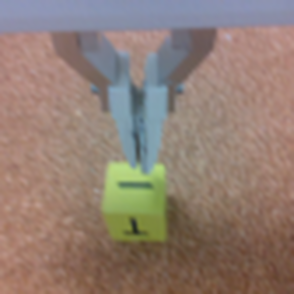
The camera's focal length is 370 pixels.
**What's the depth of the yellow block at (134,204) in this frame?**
204 mm

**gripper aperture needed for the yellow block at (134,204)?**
35 mm

